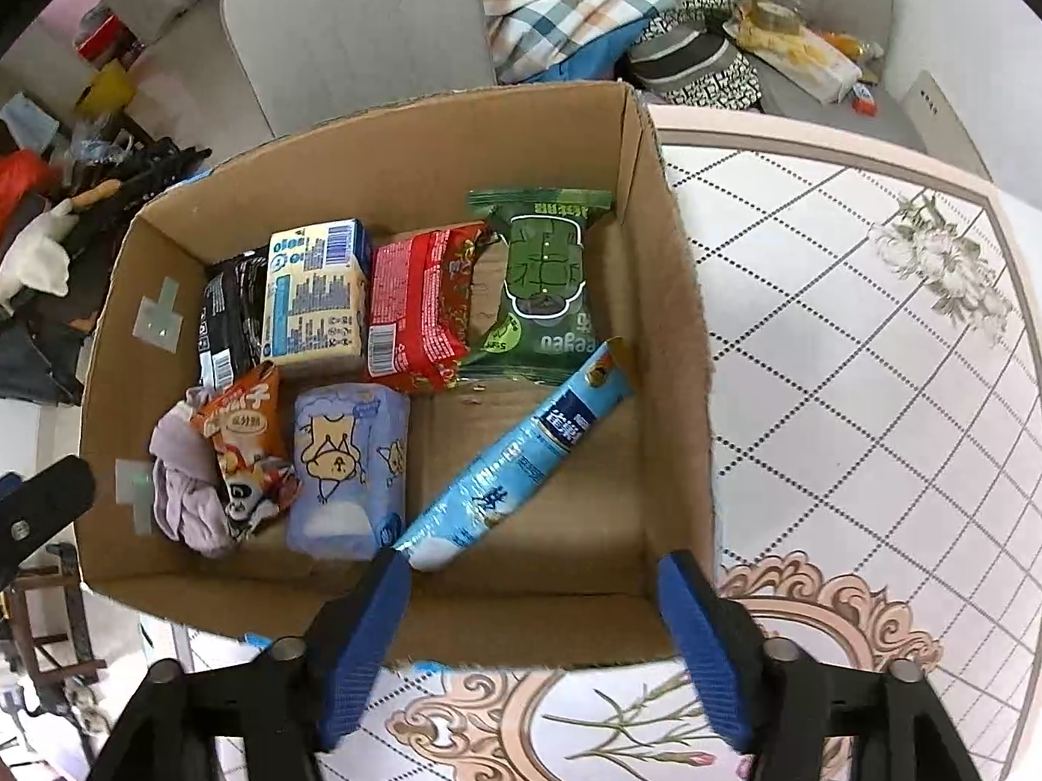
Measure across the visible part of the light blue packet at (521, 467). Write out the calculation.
Actual span ≈ 2.9 cm
Edge pixels: (497, 441), (540, 487)
Apparent span = sqrt((540 - 497)^2 + (487 - 441)^2) = 63 px
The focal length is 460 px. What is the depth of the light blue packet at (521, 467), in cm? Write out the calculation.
Distance = focal length * actual span / apparent span = 460 * 2.9 / 63 = 21.2 cm
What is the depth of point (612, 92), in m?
0.172
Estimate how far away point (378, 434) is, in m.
0.230
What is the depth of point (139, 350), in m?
0.221
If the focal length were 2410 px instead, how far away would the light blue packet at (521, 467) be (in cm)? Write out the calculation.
Distance = focal length * actual span / apparent span = 2410 * 2.9 / 63 = 110.9 cm
